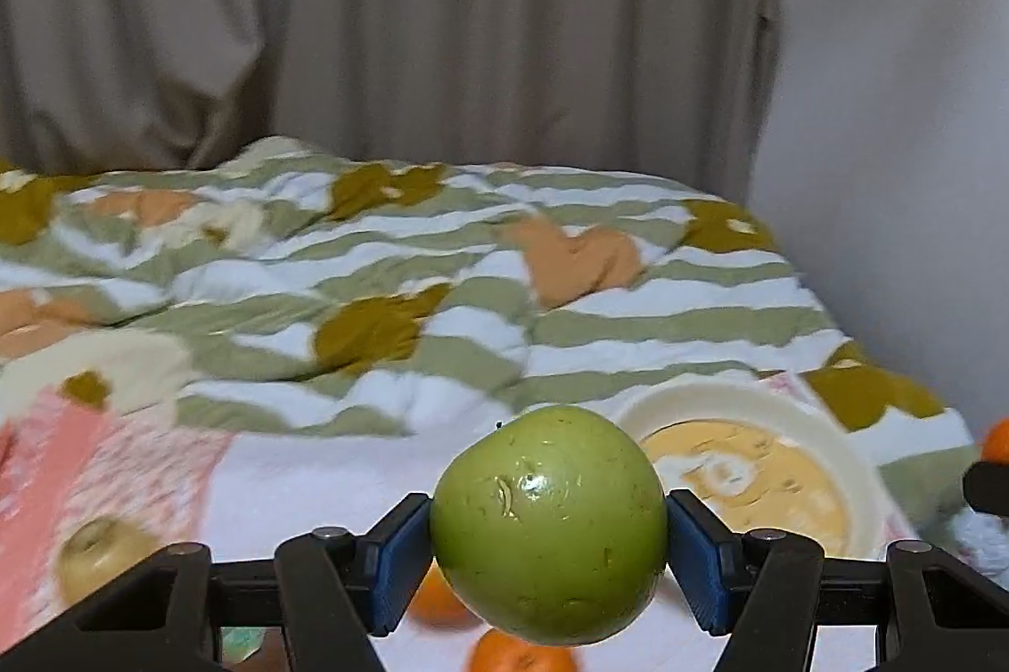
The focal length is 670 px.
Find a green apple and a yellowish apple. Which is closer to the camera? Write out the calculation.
Green apple: at (548, 524), depth ≈ 12.4 cm
Yellowish apple: at (97, 551), depth ≈ 28.2 cm
Depths: 12.4 < 28.2
Closer to the camera: green apple
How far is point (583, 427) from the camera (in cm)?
13.8
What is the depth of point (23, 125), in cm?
106.9
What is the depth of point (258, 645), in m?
0.283
